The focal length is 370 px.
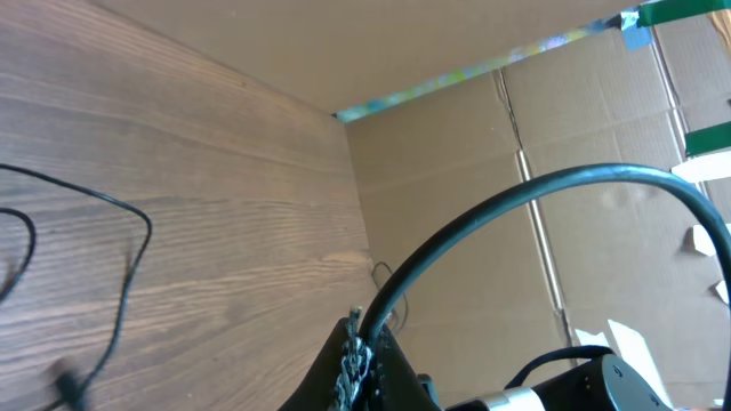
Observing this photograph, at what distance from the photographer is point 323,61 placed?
73.9 cm

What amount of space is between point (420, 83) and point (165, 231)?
27.15 inches

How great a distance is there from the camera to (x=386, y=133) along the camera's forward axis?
104.3 centimetres

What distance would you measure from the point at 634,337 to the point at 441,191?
1.729 ft

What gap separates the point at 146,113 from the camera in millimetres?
509

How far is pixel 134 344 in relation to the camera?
16.61 inches

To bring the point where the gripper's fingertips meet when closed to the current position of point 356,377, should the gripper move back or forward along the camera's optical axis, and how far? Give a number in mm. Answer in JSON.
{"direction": "back", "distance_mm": 22}

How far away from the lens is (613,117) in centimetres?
81.6

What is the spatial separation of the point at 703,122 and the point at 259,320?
942 millimetres

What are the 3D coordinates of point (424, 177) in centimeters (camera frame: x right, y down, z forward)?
(15.3, -7.6, 99.0)

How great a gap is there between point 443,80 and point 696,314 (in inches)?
29.52

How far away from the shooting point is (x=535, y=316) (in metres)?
0.86

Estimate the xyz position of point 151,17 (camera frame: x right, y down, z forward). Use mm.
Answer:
(-310, -272, 529)

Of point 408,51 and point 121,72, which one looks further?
point 408,51

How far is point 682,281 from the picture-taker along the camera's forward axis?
2.480 feet

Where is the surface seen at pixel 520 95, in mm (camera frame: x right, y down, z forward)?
(372, -269, 897)

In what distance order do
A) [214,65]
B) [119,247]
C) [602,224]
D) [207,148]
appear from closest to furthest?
[119,247]
[207,148]
[214,65]
[602,224]

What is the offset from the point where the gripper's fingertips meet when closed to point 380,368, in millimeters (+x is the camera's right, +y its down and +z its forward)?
(4, -4, -27)

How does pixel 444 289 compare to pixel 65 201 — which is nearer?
pixel 65 201

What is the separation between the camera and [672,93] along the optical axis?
30.43 inches

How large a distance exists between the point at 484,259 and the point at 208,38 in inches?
29.61

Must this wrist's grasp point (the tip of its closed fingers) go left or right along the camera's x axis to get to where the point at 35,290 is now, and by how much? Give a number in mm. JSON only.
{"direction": "left", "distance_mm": 318}

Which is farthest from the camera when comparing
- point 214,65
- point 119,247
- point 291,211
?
point 291,211

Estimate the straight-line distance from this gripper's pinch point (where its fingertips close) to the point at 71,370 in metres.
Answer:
0.42

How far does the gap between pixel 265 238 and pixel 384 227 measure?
0.43 meters

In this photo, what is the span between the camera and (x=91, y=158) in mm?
430

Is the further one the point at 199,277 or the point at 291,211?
the point at 291,211
